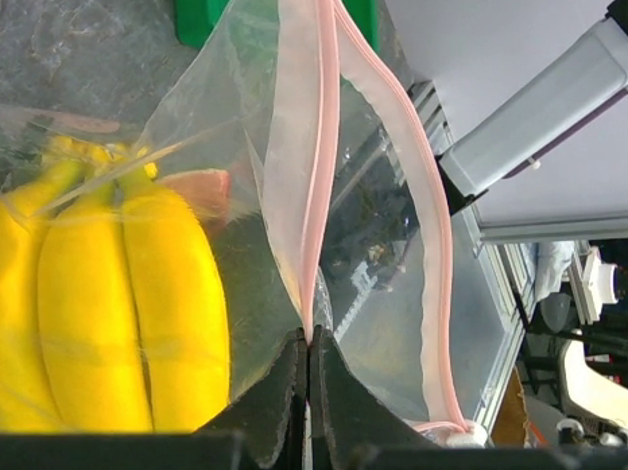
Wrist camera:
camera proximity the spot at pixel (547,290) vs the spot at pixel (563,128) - The spot at pixel (563,128)
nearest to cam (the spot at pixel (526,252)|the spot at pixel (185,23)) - The spot at pixel (185,23)
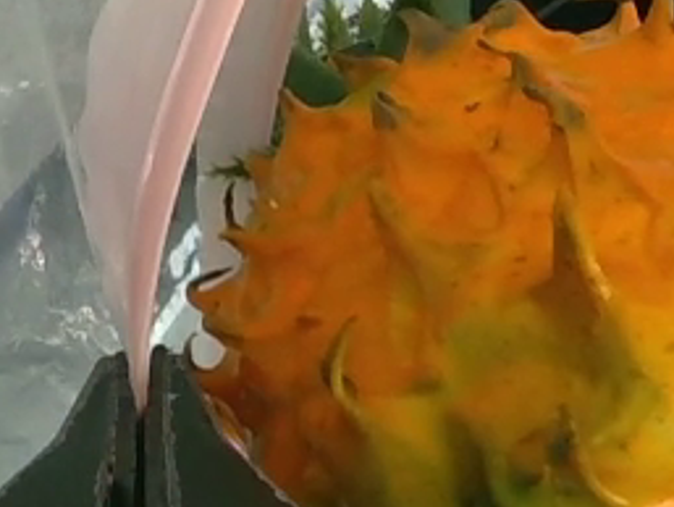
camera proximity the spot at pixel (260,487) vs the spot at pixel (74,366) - The spot at pixel (260,487)
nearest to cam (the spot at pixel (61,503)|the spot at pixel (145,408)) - The spot at pixel (61,503)
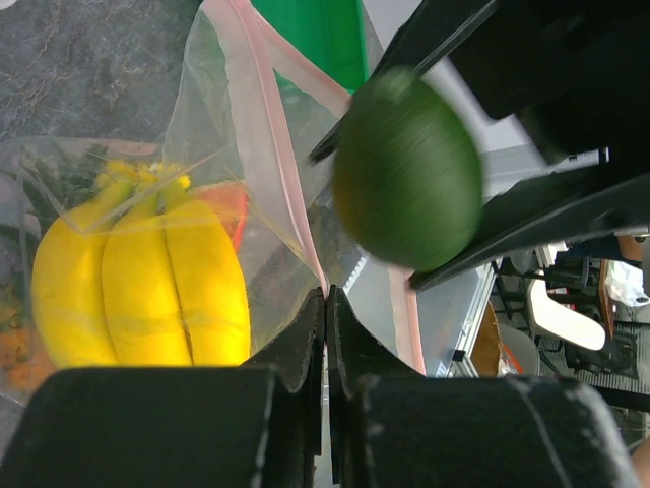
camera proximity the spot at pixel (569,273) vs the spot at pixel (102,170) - The spot at pixel (102,170)
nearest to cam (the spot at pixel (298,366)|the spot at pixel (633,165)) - The spot at pixel (298,366)
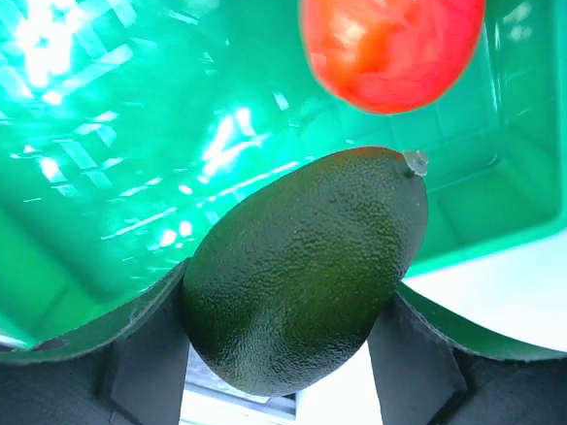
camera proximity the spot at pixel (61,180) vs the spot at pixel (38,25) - The spot at pixel (38,25)
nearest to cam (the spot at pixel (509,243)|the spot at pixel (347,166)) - The spot at pixel (347,166)
